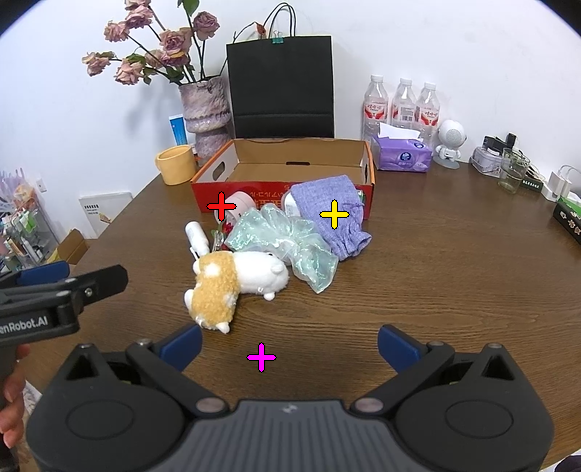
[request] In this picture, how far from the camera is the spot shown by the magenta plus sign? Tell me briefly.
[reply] Maybe 29.3 centimetres.
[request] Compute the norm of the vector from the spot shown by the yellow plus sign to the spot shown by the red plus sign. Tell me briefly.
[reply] They're about 18.6 centimetres apart.
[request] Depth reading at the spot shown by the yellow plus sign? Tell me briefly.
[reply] 37.5 centimetres from the camera.
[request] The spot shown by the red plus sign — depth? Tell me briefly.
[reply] It's roughly 42.8 centimetres from the lens.
